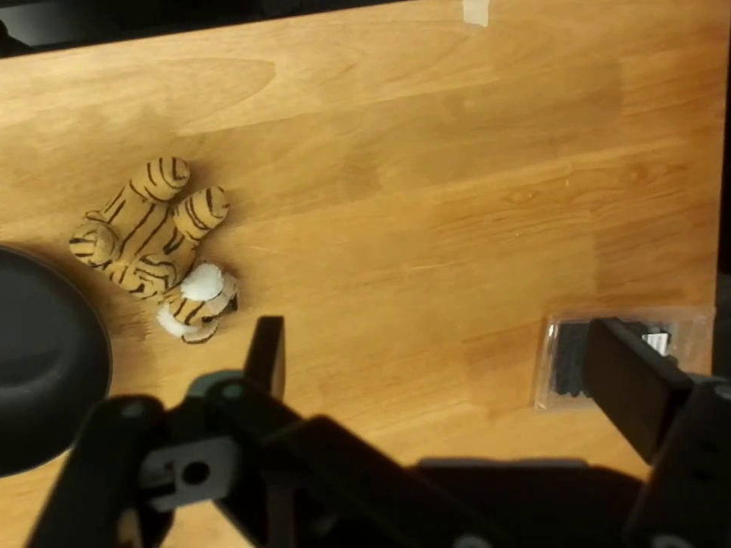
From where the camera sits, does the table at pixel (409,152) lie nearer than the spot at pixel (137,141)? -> No
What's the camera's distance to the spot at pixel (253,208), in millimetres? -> Around 444 millimetres
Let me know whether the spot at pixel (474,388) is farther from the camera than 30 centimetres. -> Yes
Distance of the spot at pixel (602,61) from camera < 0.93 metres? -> Yes
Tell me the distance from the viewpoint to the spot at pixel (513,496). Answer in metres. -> Around 0.090 metres
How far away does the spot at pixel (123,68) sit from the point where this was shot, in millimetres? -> Around 392 millimetres
